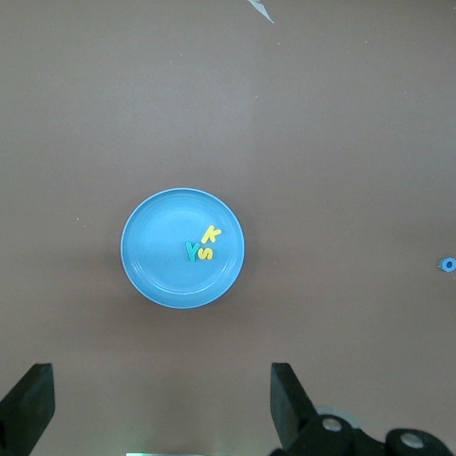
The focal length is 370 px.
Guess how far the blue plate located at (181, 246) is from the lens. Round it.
Maybe 24 in.
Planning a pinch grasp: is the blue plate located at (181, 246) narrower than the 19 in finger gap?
yes
